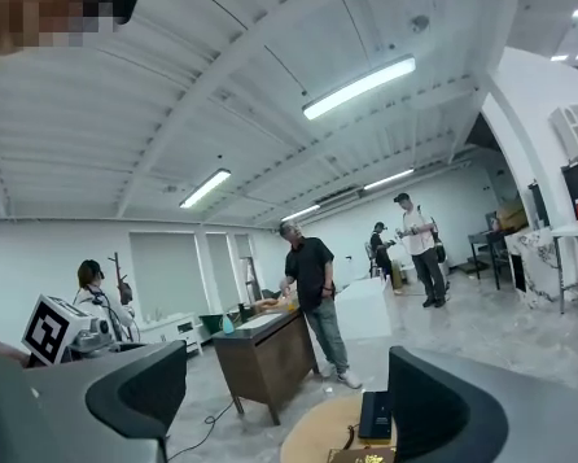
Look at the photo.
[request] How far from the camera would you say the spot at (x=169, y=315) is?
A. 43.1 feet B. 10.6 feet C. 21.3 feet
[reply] B. 10.6 feet
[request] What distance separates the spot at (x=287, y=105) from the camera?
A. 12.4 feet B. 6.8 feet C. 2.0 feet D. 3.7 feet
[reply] B. 6.8 feet
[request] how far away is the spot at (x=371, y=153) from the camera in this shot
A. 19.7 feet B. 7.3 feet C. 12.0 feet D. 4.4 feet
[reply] C. 12.0 feet
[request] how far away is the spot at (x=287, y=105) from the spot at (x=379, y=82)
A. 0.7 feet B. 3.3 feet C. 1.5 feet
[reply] B. 3.3 feet
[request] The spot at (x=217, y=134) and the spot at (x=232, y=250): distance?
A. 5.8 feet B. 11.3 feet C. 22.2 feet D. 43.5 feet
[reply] B. 11.3 feet
